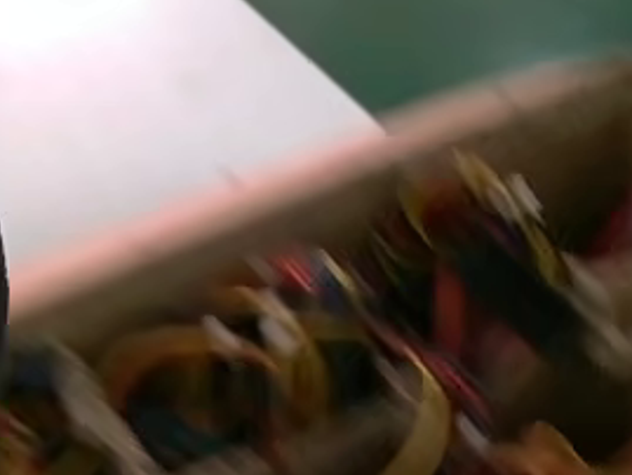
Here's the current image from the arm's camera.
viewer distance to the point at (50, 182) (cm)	81.8
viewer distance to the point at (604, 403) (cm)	39.4
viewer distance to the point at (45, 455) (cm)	35.1
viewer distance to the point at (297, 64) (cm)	92.6
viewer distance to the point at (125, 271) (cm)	38.7
